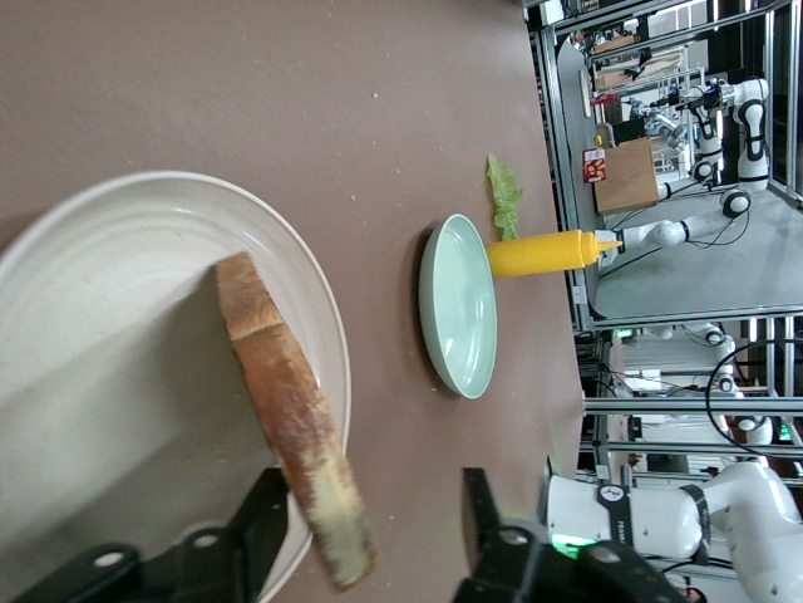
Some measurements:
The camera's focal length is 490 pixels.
- Does the end effector have to travel left to line up with the bread slice near 289,398?
= yes
- Fingertips to the blue plate near 456,283, what's the distance? In millimeters, please. Roughly is fine.
= 421
- If I want the jaws centered on the bread slice near 289,398 vertically in the wrist view, how far up or down do I go? In millimeters, please. Roughly is fine. Count down as positive.
= -37
- camera to the bread slice near 289,398 distance pls
In millimeters, please. Roughly is fine.
= 142
